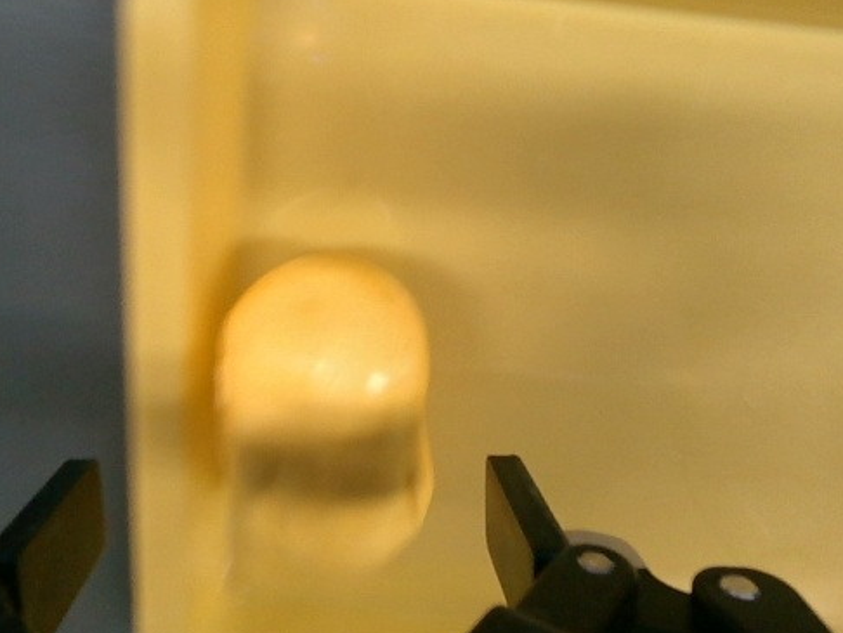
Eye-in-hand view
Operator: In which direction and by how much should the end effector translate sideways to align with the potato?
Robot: It's 0.6 cm to the right.
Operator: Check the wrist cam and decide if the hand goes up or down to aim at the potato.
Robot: It's up.
